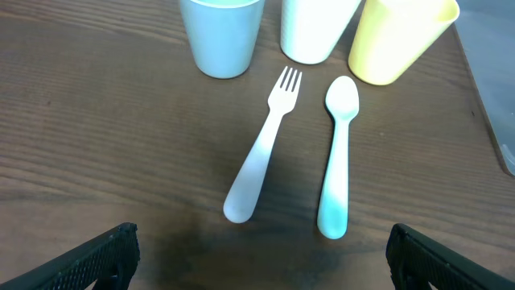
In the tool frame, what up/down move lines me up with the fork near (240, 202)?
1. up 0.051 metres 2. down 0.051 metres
2
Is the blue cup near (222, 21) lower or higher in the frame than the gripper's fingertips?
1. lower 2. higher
2
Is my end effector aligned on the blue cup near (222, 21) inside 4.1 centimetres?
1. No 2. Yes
1
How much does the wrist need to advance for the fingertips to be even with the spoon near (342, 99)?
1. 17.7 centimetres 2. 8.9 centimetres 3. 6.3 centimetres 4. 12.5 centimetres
1
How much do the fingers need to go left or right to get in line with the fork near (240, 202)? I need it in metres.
Left 0.013 metres.
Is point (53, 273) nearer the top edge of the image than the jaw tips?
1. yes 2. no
2
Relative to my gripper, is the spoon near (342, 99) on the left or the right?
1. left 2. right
2
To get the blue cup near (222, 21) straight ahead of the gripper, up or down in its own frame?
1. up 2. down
1
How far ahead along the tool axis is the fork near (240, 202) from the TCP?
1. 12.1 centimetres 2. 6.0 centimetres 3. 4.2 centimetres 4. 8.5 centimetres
4
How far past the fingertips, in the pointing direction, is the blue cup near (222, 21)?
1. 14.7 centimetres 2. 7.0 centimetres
1
